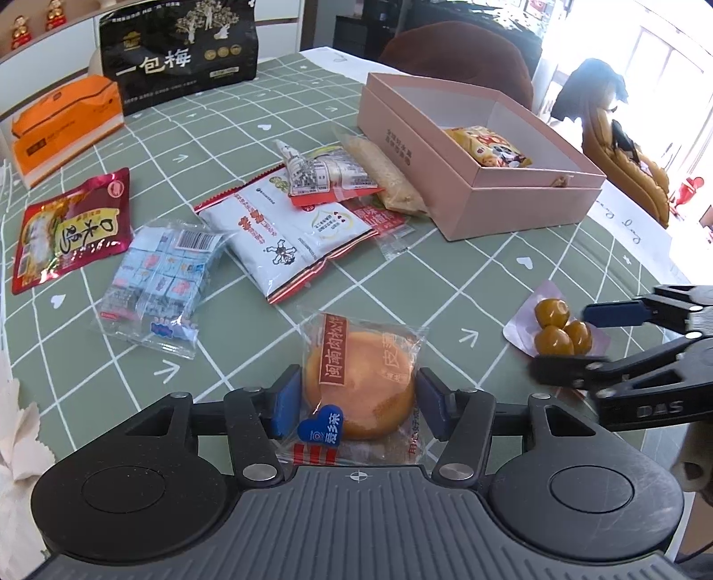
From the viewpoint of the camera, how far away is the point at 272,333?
0.608 ft

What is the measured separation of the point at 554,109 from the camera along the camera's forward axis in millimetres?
1566

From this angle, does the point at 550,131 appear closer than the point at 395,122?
No

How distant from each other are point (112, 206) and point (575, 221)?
1.486 feet

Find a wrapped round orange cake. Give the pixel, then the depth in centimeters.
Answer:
[358,386], 14.1 centimeters

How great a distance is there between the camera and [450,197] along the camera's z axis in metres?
0.237

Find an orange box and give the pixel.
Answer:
(67, 125)

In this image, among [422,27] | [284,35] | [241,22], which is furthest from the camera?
[284,35]

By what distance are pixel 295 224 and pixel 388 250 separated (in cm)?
6.9

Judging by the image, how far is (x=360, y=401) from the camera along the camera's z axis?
0.449ft

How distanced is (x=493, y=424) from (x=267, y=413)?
0.211ft

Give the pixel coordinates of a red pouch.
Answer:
(71, 232)

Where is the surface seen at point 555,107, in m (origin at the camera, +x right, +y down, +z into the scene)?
(1.229, -1.159, 1.548)

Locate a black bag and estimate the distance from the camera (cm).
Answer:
(178, 53), 33.3 cm

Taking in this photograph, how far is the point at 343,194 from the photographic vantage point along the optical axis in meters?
0.234

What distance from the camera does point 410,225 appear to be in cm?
25.7

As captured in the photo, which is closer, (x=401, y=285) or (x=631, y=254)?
(x=401, y=285)

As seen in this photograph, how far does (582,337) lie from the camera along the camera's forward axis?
0.198 m

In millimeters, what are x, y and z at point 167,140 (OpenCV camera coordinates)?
(-209, -171, 297)

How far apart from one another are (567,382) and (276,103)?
1.405ft

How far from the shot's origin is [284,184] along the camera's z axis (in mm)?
234
